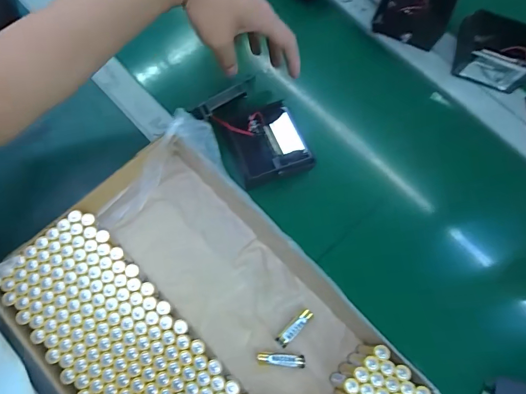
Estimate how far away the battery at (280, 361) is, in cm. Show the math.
Opposite edges: (256, 357), (305, 362)
Physical size ≈ 5.2 cm
Apparent size = √((305 − 256)² + (362 − 357)²) = 49 px
Focal length ≈ 350 px
Depth = focal length × physical size / apparent size = 350 × 5.2 / 49 = 37.1 cm
